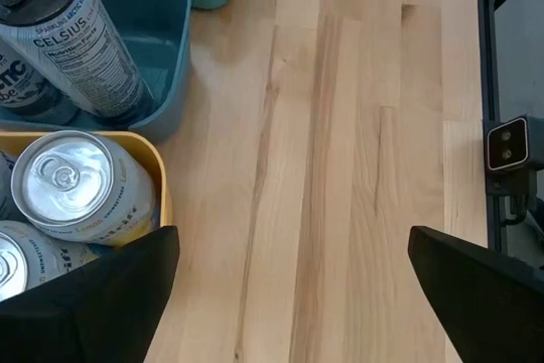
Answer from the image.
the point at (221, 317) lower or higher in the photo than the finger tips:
Lower.
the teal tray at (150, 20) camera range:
12.3 in.
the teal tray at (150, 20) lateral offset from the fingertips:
5.0 in to the left.
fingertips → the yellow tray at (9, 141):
9.0 in.
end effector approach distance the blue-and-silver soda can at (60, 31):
3.6 in.
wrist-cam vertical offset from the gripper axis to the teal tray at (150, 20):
3.8 in up.
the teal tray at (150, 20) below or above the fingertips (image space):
Above.
